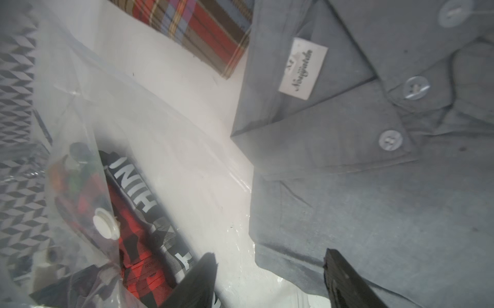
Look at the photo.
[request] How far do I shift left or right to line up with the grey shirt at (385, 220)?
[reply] Maybe 9.2 cm to the right.
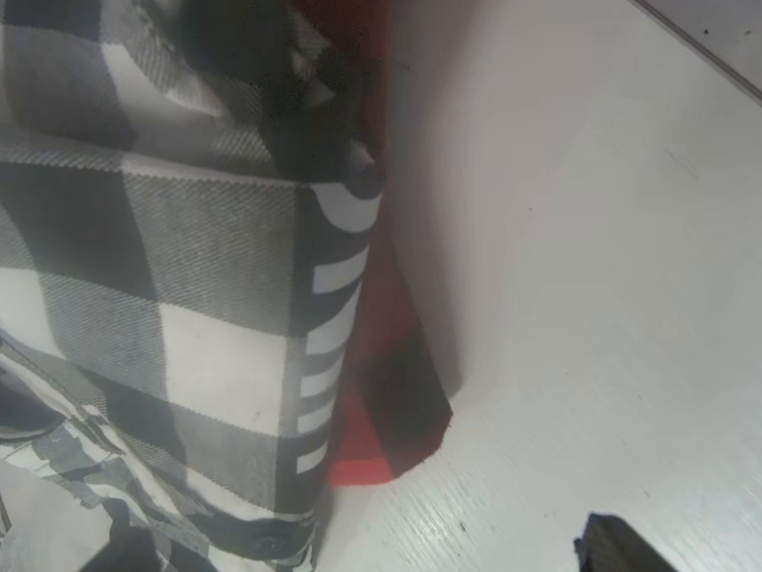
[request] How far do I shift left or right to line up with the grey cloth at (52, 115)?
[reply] Maybe 6.7 cm to the left.
